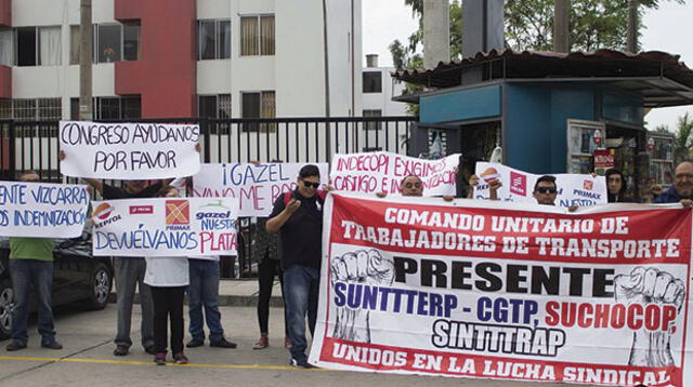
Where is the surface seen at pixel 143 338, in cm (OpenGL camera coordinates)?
(-217, -156, -818)

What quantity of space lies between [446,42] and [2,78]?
72.0 ft

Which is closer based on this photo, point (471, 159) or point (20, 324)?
point (20, 324)

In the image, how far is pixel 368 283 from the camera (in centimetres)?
719

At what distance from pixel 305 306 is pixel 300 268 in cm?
40

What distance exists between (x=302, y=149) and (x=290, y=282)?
13.1 metres

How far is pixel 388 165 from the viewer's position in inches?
376

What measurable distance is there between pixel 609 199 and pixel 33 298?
714 cm

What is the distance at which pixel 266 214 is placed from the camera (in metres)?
10.8

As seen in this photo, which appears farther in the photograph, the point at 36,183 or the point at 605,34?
the point at 605,34

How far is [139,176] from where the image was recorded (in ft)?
27.7

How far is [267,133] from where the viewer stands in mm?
12344

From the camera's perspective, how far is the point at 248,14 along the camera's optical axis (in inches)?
1144

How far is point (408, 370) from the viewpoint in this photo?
272 inches

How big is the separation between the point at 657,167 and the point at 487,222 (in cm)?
877

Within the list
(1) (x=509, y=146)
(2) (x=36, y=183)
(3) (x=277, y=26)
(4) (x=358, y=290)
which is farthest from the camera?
(3) (x=277, y=26)

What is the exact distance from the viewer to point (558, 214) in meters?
6.93

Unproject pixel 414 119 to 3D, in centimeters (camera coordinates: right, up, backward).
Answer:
(113, 123, -1270)

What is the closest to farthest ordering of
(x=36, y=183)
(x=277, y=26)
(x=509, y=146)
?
1. (x=36, y=183)
2. (x=509, y=146)
3. (x=277, y=26)

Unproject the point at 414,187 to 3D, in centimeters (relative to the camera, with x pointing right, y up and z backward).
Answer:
(69, 6, -780)

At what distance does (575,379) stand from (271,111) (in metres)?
23.6

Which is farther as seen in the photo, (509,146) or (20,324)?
(509,146)

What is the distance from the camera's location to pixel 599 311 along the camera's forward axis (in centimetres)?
671
